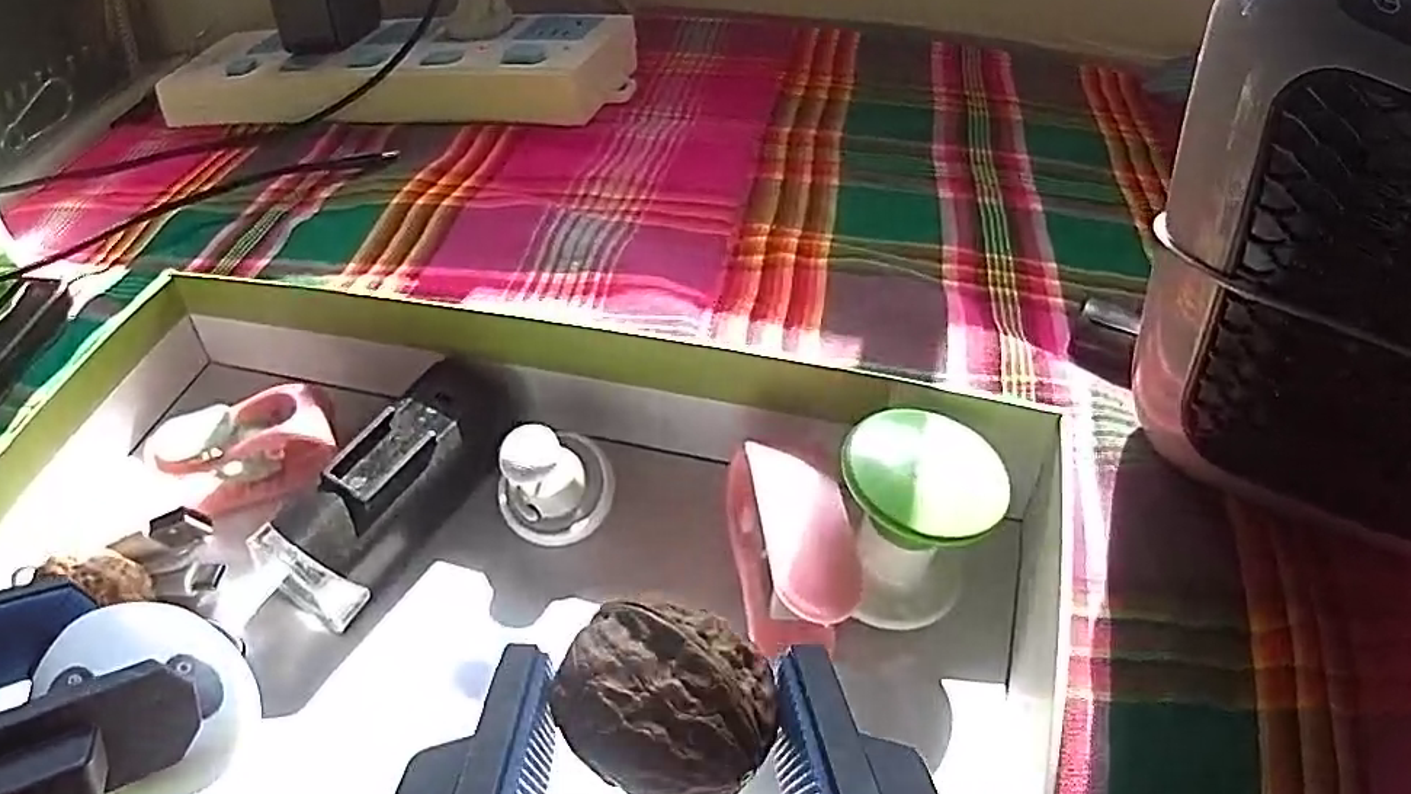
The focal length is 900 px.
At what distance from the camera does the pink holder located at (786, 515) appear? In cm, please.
16.9 cm, roughly.
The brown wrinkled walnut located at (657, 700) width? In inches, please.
About 1.1 in across.
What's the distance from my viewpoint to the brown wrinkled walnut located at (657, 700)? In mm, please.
It's 105 mm away.
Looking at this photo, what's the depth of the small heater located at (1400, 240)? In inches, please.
Maybe 5.0 in.
